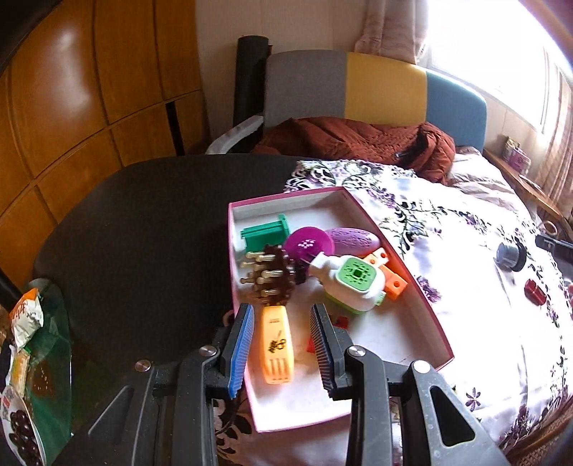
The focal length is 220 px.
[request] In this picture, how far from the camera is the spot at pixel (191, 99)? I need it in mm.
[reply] 1002
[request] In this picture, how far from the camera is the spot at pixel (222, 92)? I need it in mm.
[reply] 1103
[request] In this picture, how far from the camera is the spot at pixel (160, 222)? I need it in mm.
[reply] 354
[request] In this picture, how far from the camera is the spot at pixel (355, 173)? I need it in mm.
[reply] 419
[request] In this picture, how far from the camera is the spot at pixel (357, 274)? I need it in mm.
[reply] 208
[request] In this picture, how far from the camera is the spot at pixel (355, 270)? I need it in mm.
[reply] 207
